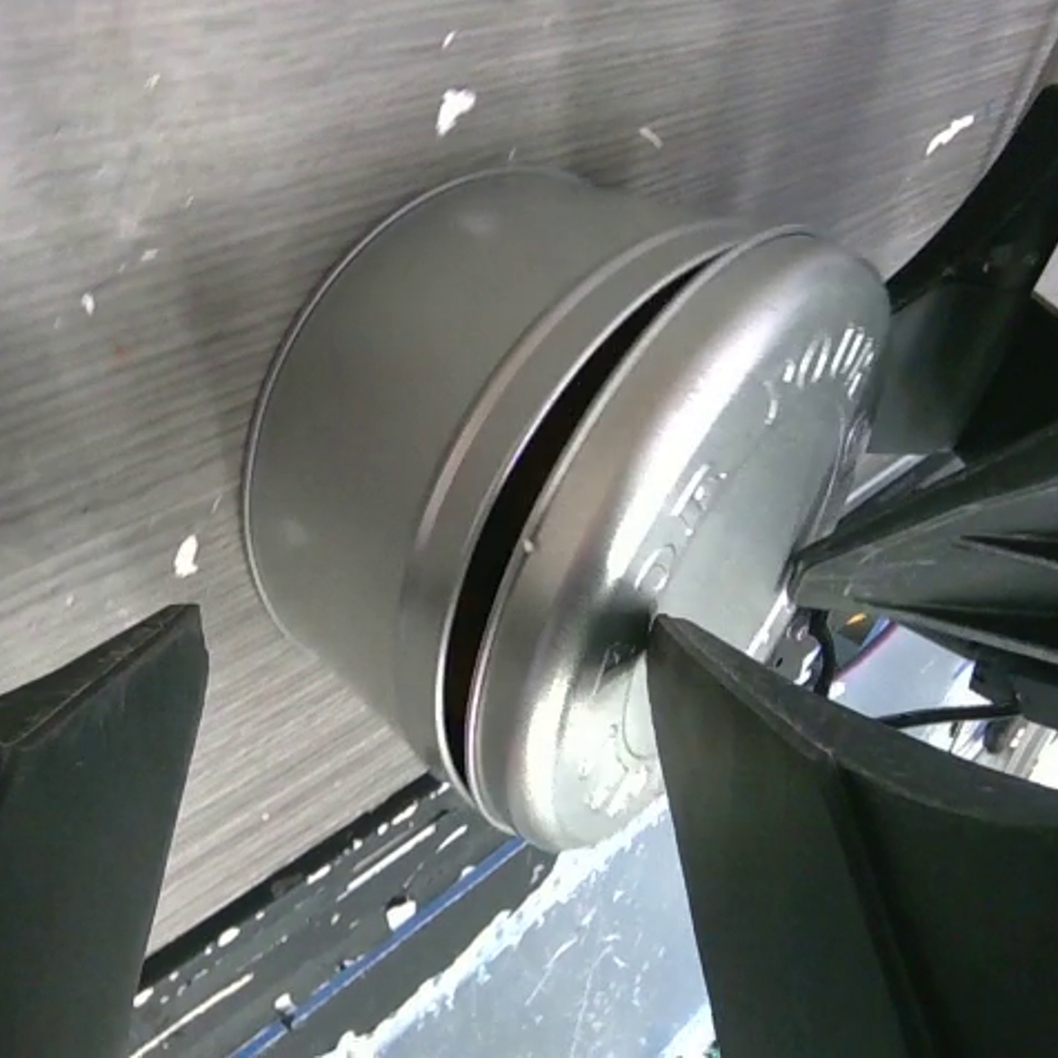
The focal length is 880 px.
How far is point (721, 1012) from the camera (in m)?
0.110
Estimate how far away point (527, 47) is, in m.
0.180
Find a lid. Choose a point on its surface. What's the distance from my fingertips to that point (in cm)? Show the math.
Where the fingertips would meet: pixel (423, 627), depth: about 14.9 cm
Lid: pixel (699, 470), depth: about 14.4 cm
Forward = object depth - fingertip depth = 14.4 - 14.9 = -0.5 cm
Right of the fingertips: about 4.5 cm
Down from the fingertips: about -2.6 cm
Total distance = sqrt(forward^2 + right^2 + down^2) = sqrt((-0.5)^2 + 4.5^2 + (-2.6)^2) = 5.2 cm
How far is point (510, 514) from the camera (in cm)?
14.2
